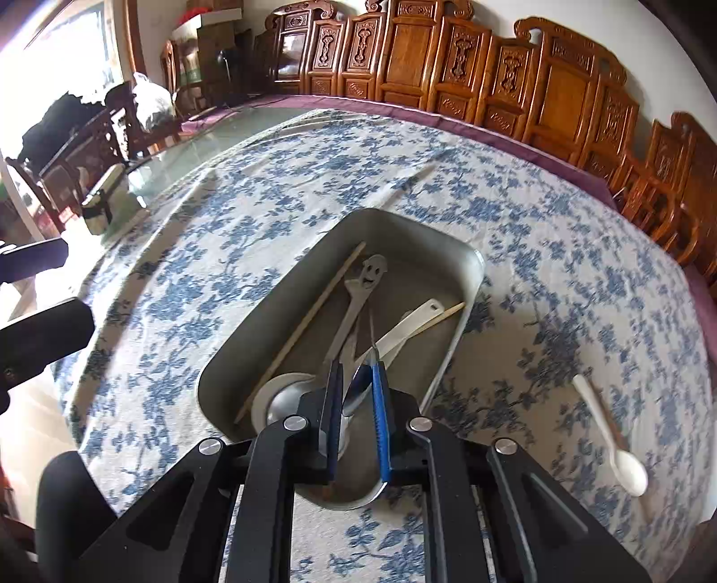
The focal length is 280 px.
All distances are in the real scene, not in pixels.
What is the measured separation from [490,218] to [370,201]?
159mm

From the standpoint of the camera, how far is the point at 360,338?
21.3cm

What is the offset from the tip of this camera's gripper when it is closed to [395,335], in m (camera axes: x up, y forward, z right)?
(0.013, 0.064, 0.026)

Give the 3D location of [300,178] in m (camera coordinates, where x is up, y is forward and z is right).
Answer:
(0.181, 0.370, -0.082)

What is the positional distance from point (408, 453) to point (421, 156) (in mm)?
469

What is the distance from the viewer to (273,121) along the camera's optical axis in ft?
1.84

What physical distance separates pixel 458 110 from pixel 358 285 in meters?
1.17

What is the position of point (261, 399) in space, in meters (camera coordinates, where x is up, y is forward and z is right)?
(-0.061, 0.160, -0.060)

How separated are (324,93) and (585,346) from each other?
1.56m

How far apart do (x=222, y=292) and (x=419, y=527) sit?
26.1 cm

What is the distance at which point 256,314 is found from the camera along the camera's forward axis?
17.4 cm

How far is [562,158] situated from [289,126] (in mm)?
1068

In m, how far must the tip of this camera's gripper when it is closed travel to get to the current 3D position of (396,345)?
0.07

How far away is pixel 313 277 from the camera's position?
0.720 ft

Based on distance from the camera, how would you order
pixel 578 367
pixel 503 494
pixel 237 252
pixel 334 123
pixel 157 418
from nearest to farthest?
pixel 503 494, pixel 157 418, pixel 578 367, pixel 237 252, pixel 334 123

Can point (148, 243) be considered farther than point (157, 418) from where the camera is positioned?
Yes

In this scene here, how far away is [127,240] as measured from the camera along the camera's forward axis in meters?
0.30

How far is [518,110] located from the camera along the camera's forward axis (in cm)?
78.4

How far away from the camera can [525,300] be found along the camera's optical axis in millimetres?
245

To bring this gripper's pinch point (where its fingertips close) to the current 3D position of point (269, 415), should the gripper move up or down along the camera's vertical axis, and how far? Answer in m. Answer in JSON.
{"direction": "down", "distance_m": 0.032}

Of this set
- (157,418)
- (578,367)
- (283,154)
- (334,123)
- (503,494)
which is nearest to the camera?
(503,494)

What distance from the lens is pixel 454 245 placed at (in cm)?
21.4

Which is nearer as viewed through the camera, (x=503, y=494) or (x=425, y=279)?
(x=503, y=494)

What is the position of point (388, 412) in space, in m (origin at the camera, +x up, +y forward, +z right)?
(-0.037, 0.088, 0.011)

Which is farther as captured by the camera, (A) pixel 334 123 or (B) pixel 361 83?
(B) pixel 361 83

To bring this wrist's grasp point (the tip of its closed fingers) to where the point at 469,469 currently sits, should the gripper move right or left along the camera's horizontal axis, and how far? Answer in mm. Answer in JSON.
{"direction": "right", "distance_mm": 32}

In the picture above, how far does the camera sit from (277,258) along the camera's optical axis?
27.4cm
